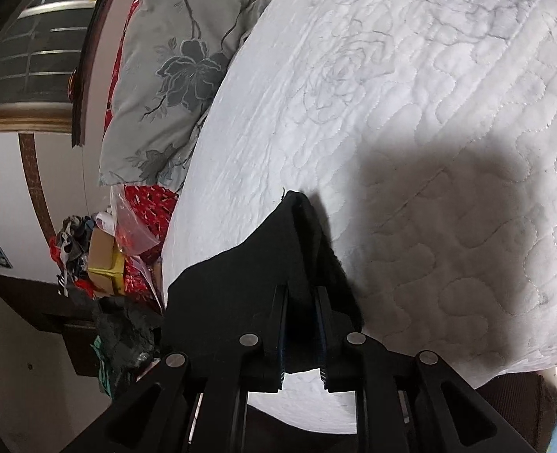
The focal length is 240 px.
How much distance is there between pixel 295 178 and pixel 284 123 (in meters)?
0.057

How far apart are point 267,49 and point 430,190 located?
28.1cm

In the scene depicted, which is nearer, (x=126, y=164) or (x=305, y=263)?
(x=305, y=263)

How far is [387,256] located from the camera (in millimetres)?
113

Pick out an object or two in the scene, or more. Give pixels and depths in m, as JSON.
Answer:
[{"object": "pants", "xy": [251, 274], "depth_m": 0.183}, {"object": "cardboard box", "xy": [104, 263], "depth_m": 0.993}]

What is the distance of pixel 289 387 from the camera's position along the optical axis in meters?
0.183

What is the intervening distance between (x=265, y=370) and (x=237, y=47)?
0.535 m

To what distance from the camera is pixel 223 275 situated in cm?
20.5

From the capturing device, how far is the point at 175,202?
82.6 centimetres

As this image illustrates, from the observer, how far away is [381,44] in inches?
4.43

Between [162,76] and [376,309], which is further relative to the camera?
[162,76]

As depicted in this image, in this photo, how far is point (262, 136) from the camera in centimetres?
23.3

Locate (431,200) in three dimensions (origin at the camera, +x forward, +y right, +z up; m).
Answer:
(0.093, 0.069, 0.012)

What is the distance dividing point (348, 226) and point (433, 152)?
65 mm

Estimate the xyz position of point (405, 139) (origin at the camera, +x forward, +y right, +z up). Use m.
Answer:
(0.105, 0.064, 0.045)

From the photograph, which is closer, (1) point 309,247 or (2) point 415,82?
(2) point 415,82

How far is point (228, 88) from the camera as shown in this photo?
1.180 ft

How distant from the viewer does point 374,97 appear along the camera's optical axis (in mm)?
121
